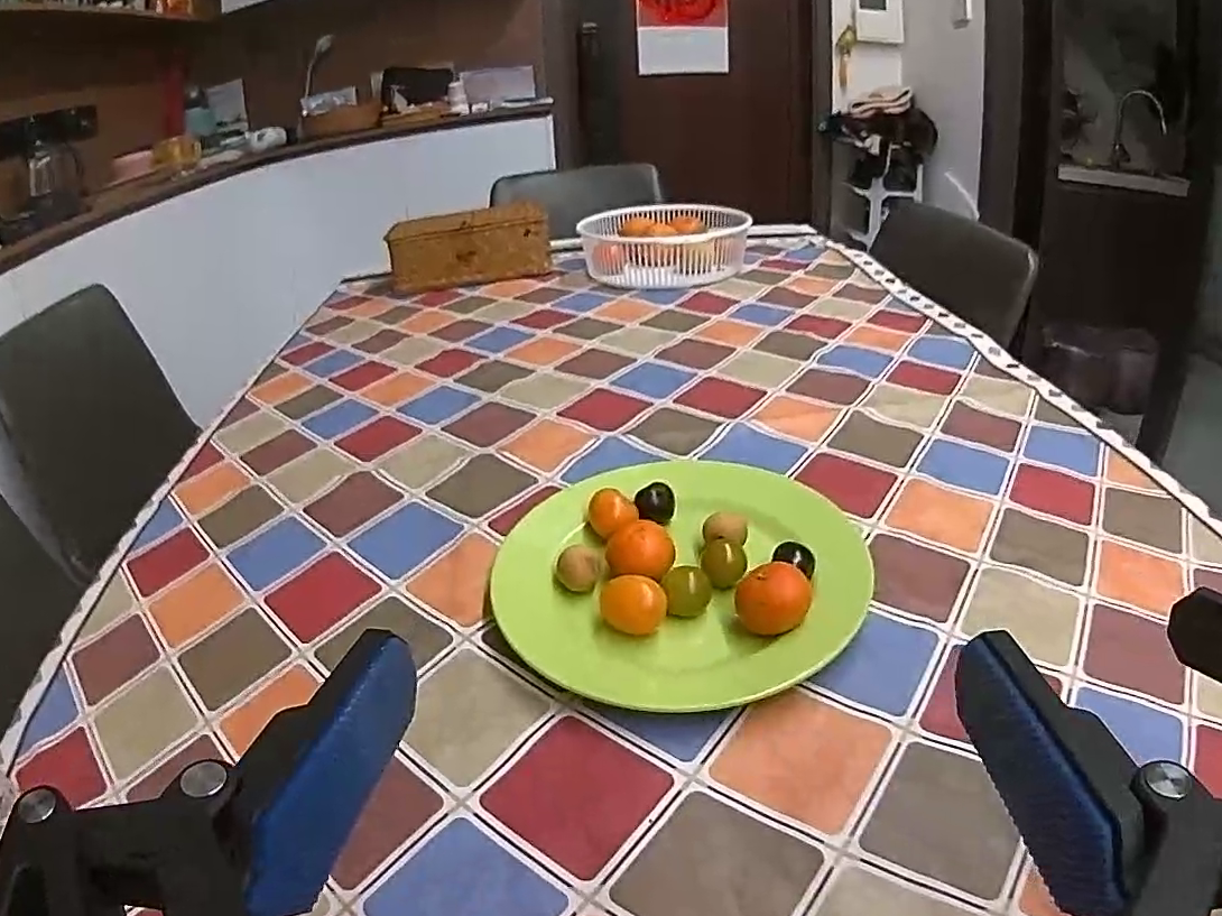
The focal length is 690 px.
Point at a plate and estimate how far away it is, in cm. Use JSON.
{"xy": [690, 665], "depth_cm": 34.5}
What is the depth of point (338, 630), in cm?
37.1
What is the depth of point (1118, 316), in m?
2.136
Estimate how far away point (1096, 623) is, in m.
0.354
